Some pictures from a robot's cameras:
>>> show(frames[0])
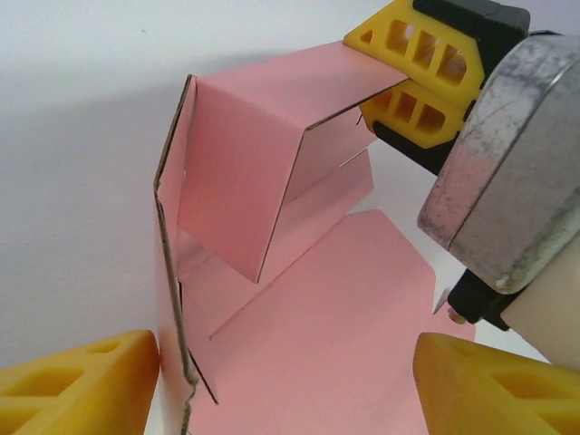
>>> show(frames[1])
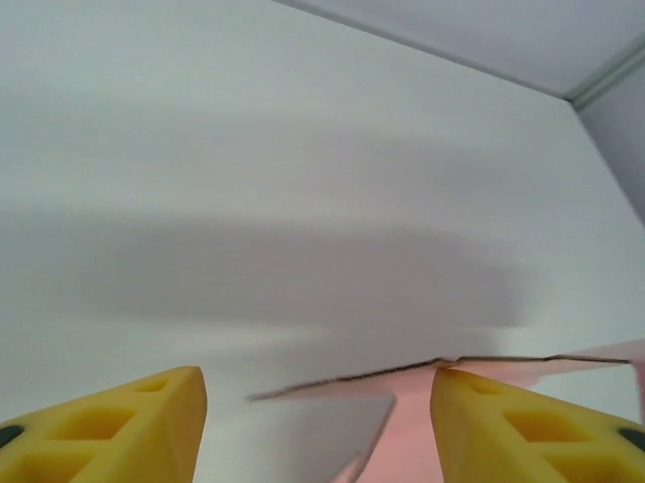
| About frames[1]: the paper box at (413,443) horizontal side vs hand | Right. |
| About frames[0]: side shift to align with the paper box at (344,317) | 0.031m to the right. |
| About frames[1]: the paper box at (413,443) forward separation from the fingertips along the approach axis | 0.121m. |
